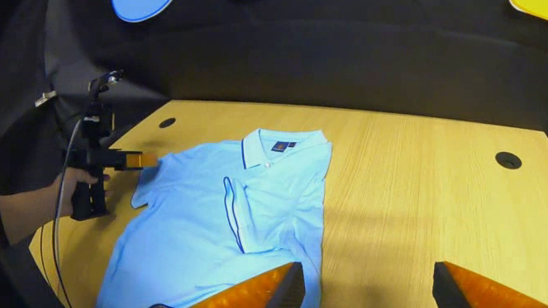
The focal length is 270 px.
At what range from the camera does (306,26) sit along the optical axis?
452 mm

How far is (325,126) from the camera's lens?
56.7cm

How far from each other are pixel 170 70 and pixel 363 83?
0.562m

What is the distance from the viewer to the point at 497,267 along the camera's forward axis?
8.22 inches

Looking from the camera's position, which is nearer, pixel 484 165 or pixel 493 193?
pixel 493 193

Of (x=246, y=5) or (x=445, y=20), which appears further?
(x=246, y=5)

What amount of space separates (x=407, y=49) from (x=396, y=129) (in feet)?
0.622

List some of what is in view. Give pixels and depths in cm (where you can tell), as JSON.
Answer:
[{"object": "cable", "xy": [55, 221]}, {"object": "light blue polo shirt", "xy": [202, 236], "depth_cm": 37.9}, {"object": "wooden table", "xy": [433, 218], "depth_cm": 30.6}]

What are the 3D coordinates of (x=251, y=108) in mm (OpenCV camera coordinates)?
(-65, -137, 715)

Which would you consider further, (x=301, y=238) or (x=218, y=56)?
(x=218, y=56)

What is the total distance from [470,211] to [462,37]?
0.339m

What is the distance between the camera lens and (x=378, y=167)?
1.389 ft

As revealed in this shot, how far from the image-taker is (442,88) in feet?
1.437

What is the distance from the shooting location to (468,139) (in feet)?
1.375

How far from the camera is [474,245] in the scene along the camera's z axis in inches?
9.78

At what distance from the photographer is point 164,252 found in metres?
0.367

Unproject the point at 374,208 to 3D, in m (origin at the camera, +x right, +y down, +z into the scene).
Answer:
(0.141, 0.090, 0.352)

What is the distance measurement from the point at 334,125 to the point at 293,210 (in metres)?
0.263
